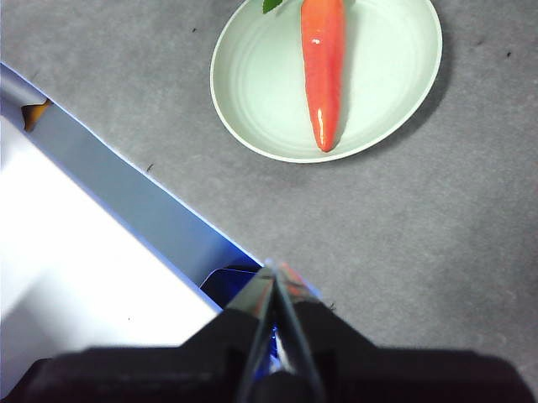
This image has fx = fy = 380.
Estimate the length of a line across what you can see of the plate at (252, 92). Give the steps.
Physical size ≈ 18.9 cm
Opposite edges: (210, 81), (434, 81)
Size in the image = 434 - 210 = 224 px
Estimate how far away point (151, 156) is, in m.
0.371
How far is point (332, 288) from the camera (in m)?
0.290
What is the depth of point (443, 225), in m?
0.280
